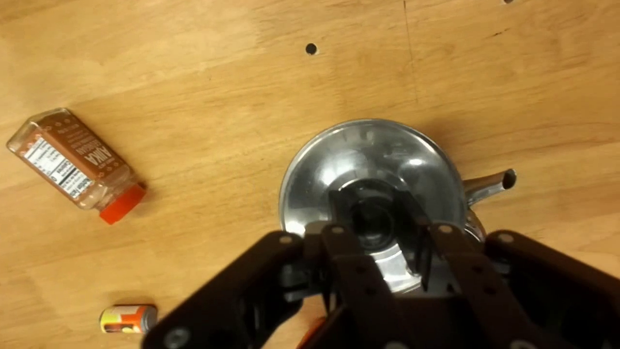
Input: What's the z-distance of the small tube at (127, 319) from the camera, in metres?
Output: About 0.396 metres.
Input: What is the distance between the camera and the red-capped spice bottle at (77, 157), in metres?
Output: About 0.301 metres.
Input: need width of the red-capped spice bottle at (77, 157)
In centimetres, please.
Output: About 5.6 centimetres.
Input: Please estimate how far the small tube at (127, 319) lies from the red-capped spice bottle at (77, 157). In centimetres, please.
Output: About 19.9 centimetres.
